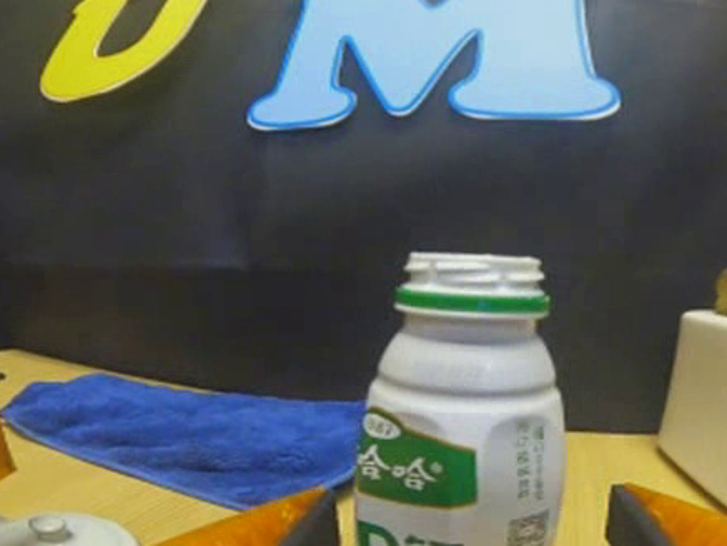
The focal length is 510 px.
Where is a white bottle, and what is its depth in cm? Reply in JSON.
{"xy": [463, 415], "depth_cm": 12.4}
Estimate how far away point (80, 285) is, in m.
0.540
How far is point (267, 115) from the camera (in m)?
0.443
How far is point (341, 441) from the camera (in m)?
0.376
